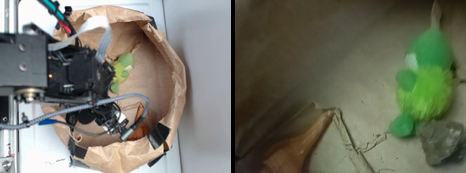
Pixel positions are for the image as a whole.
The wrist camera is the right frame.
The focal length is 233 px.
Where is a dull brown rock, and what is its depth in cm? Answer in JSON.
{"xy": [444, 143], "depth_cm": 15.0}
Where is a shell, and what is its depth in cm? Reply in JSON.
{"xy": [293, 154], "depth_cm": 18.3}
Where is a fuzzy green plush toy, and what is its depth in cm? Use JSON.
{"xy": [426, 83], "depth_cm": 15.3}
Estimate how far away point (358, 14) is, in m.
0.196
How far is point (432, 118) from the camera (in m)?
0.162
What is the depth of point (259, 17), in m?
0.137
